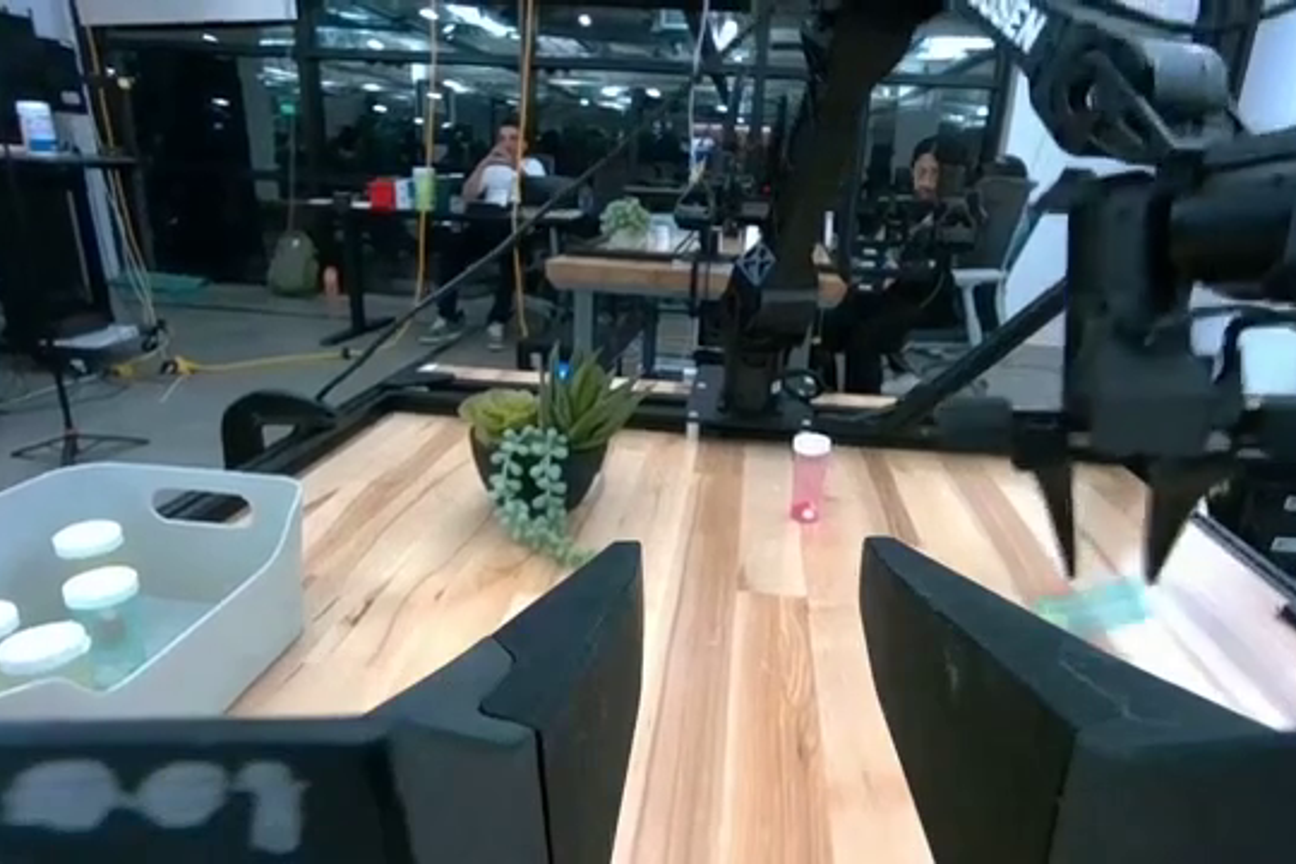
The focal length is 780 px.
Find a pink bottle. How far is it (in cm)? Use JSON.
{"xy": [810, 447], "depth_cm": 58.4}
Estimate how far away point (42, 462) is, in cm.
252.2
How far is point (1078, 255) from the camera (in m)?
0.408
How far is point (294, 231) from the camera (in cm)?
404.8
